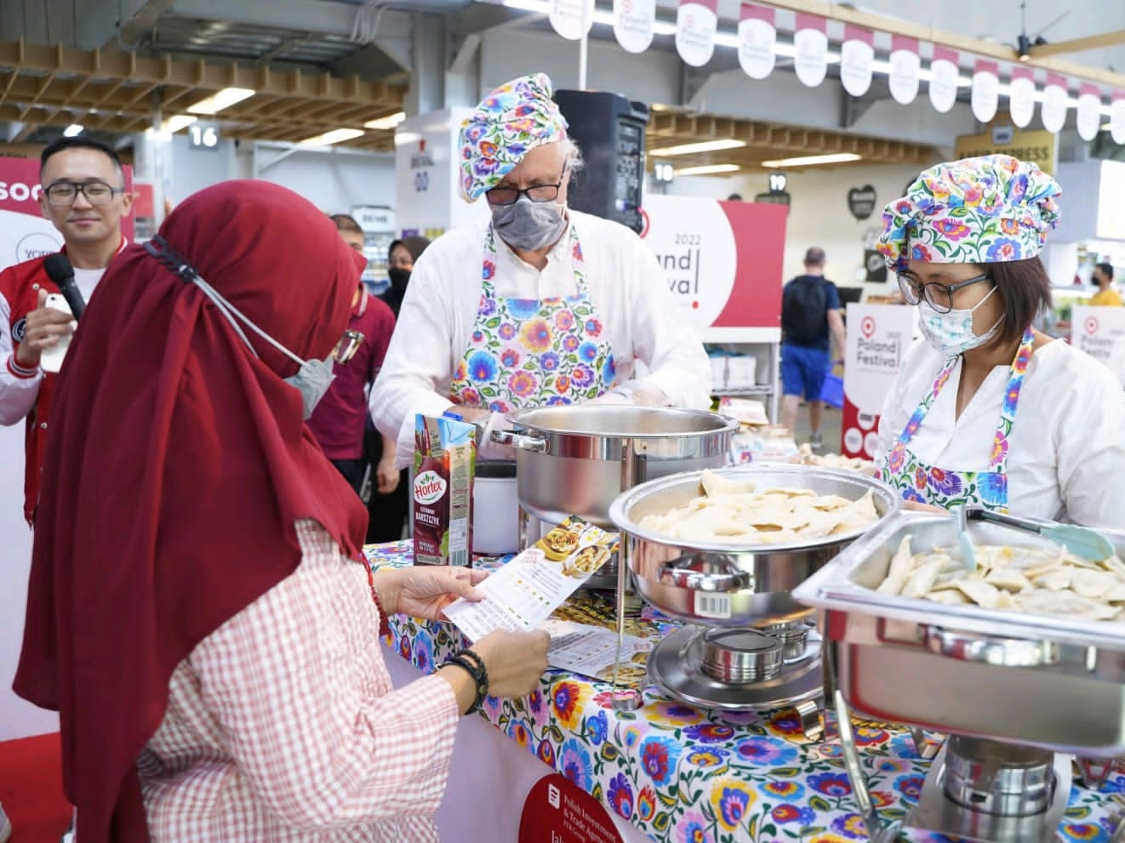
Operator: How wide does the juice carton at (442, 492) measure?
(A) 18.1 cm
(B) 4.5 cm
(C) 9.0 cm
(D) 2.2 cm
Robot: (C) 9.0 cm
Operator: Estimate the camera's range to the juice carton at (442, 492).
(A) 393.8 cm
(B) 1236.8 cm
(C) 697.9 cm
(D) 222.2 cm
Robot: (D) 222.2 cm
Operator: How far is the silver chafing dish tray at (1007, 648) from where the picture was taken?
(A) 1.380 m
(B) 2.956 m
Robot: (A) 1.380 m
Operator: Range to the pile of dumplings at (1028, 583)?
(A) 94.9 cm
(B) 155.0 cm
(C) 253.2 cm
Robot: (B) 155.0 cm
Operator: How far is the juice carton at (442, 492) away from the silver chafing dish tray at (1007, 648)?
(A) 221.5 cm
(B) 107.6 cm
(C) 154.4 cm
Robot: (B) 107.6 cm
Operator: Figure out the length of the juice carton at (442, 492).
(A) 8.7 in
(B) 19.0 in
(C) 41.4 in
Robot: (A) 8.7 in
